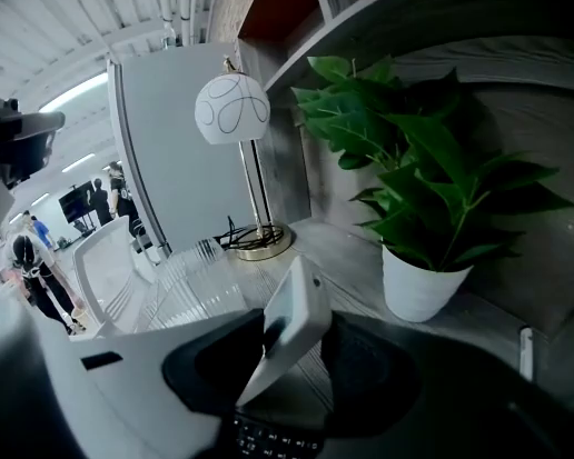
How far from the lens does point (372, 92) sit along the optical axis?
0.449 ft

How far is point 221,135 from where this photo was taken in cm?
23.9

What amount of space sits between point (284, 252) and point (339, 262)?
0.420 ft

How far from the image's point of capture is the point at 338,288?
0.254 metres

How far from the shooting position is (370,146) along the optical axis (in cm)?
16.2

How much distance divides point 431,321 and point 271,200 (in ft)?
1.421

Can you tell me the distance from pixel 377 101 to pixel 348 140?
54 mm

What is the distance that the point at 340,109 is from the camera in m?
0.158

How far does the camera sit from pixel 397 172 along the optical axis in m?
0.108

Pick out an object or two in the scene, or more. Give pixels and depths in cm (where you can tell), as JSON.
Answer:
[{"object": "white remote", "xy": [290, 327], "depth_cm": 7.7}, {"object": "potted plant", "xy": [416, 172]}, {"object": "ribbed clear tray", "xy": [190, 277]}]

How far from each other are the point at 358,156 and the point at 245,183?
0.645 m

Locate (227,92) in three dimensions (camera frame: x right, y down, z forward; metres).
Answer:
(-0.088, -0.201, 0.199)

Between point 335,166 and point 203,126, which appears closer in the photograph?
point 203,126

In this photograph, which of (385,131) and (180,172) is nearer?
(385,131)

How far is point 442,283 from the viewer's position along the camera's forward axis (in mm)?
119

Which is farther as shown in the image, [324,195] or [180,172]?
[180,172]

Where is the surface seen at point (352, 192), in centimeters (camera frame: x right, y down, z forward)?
(14.5, -8.2, 35.6)

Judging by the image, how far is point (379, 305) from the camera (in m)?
0.206
